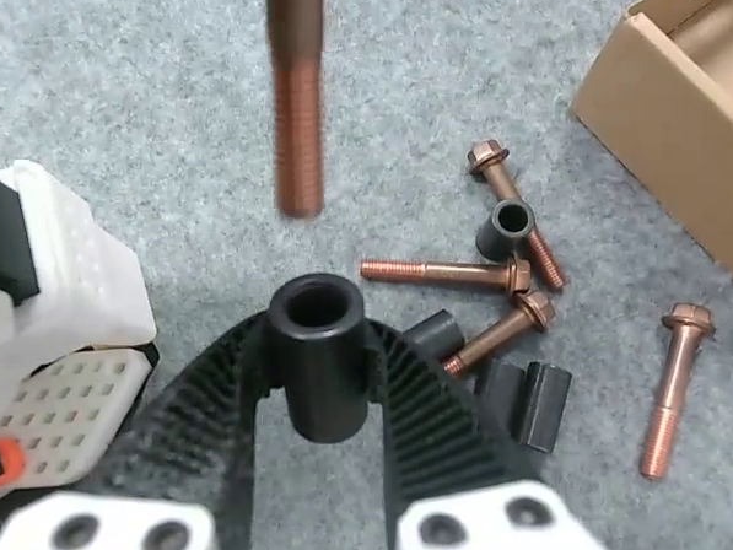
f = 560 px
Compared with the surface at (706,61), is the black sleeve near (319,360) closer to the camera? yes
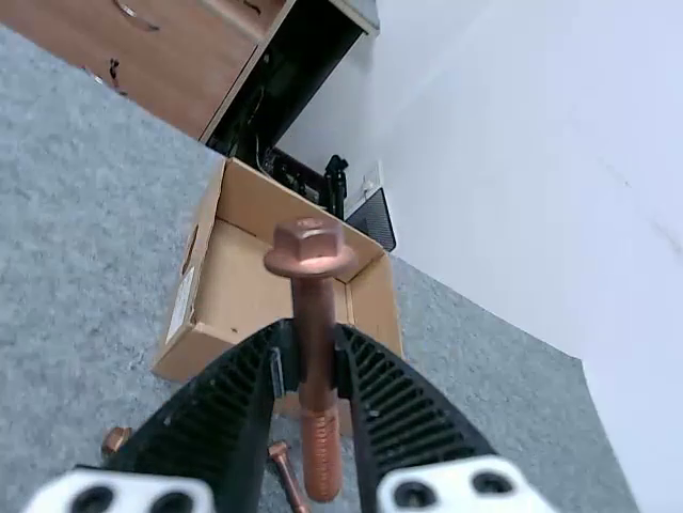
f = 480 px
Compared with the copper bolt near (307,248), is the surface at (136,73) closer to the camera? no
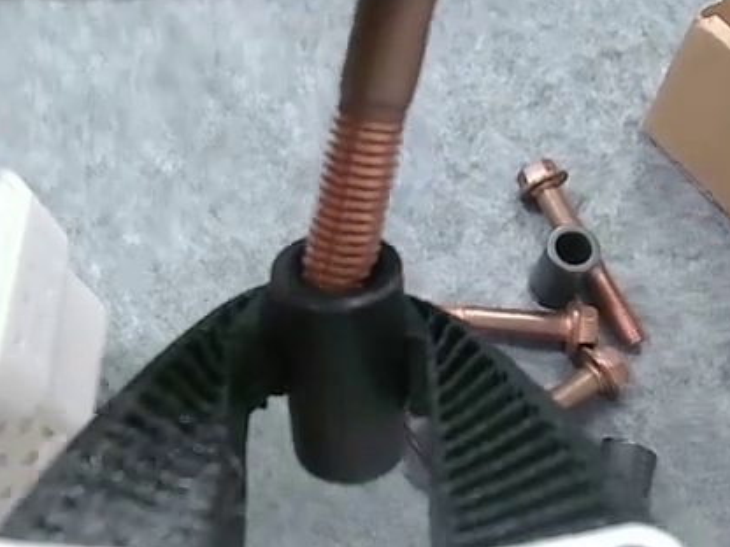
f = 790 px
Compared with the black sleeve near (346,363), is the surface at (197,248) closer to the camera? no
